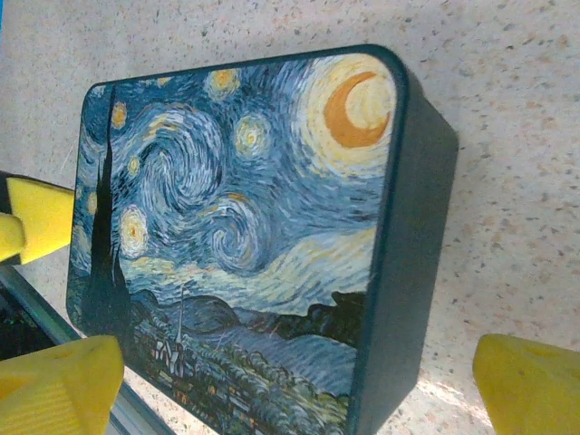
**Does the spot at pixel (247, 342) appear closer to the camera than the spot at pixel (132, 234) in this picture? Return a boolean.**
True

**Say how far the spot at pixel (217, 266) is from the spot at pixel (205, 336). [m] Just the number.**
0.026

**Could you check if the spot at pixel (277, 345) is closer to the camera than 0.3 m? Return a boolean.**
True

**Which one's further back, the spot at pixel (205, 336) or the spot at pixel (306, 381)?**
spot at pixel (205, 336)

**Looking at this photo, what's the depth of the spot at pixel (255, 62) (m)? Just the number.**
0.115

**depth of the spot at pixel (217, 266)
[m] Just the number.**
0.124

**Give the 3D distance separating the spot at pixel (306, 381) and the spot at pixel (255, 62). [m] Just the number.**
0.101

